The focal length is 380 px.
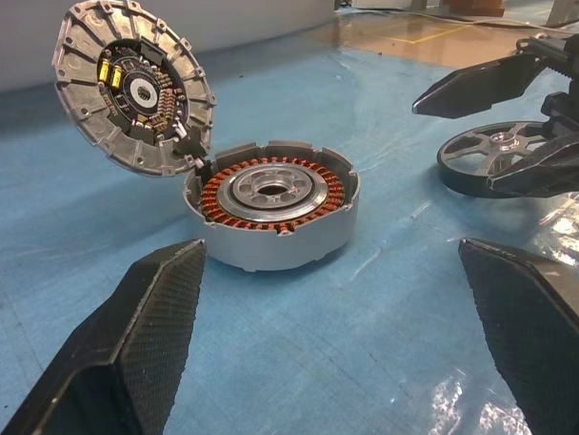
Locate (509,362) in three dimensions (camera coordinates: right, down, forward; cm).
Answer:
(4.8, 3.2, 8.1)

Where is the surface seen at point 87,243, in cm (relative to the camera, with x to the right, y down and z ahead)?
(-11.8, 1.5, 21.8)

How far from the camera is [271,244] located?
0.557 ft

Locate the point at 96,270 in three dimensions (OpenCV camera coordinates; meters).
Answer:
(-0.103, 0.028, 0.198)

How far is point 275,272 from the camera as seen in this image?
0.190m

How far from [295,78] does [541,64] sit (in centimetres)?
33.3

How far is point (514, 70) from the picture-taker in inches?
8.22

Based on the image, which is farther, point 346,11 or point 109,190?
point 346,11

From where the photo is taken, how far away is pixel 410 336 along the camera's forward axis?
0.157 metres

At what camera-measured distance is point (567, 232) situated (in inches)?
8.33

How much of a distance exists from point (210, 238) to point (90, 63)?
10.0 cm

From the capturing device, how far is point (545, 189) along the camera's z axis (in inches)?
6.44

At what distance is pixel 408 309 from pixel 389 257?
0.036 meters

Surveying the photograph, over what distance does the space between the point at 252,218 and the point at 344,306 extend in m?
0.060

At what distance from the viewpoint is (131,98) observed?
0.193m

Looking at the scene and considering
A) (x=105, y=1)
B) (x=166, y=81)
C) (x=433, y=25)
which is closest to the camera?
(x=105, y=1)

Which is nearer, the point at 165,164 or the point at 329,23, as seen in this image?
the point at 165,164

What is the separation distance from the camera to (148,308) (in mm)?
68

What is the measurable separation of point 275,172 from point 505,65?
143mm

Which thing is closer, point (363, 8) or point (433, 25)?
point (433, 25)

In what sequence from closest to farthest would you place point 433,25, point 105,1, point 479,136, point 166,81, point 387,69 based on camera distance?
point 105,1
point 166,81
point 479,136
point 387,69
point 433,25

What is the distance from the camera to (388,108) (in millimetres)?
392
